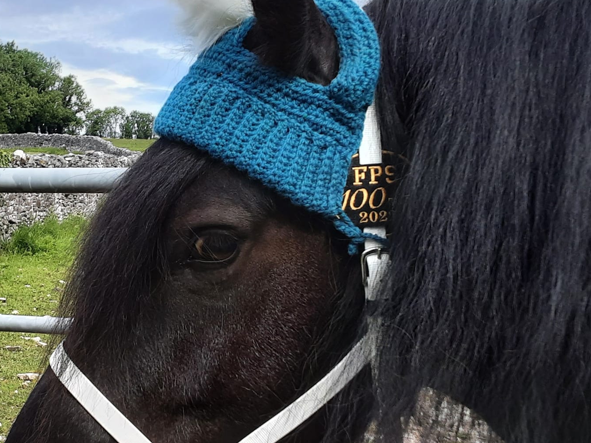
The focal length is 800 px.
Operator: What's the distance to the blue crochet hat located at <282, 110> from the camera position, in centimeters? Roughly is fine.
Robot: 64
